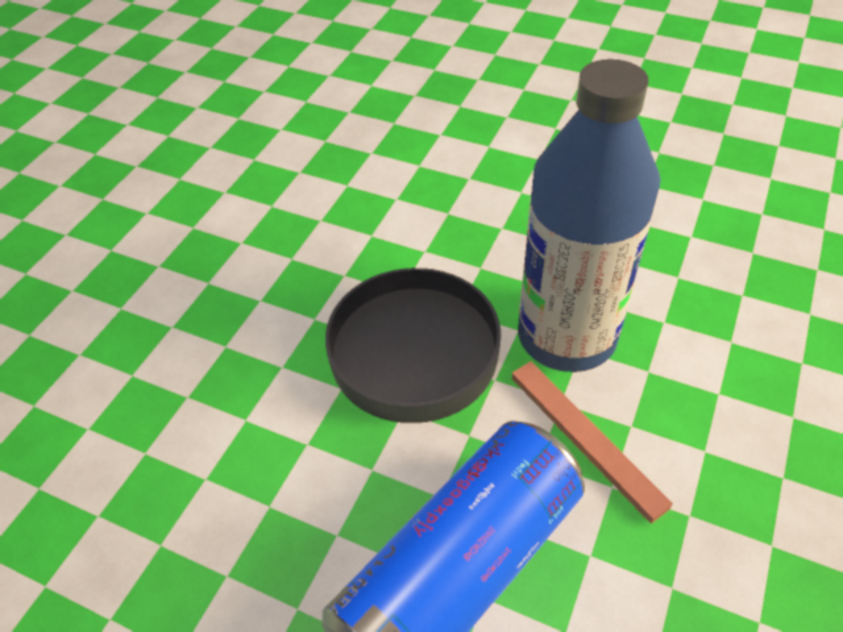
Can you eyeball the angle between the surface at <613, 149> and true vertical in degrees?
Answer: 27
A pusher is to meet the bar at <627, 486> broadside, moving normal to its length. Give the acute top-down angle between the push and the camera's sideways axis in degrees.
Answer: 33
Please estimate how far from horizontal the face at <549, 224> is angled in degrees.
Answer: 90
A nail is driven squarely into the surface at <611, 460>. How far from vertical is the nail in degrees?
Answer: 0
